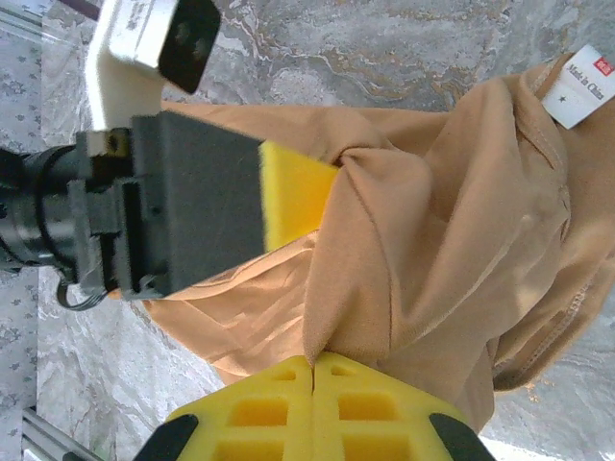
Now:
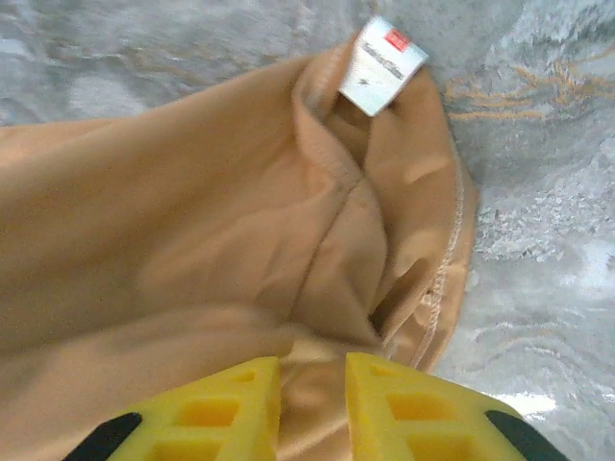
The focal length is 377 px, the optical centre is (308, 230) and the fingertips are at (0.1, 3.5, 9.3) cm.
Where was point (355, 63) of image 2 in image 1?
[558, 83]
